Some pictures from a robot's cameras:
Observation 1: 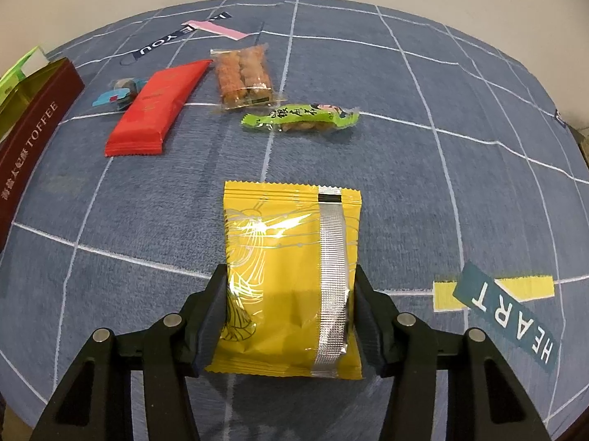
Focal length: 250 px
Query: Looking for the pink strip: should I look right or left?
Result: left
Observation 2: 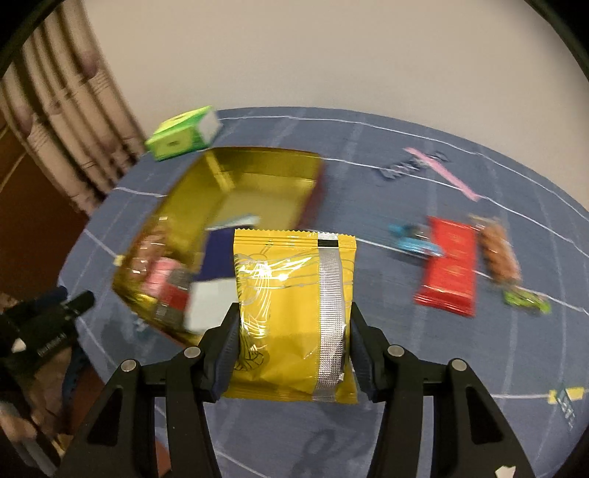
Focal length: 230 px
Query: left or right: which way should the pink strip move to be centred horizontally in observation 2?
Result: left
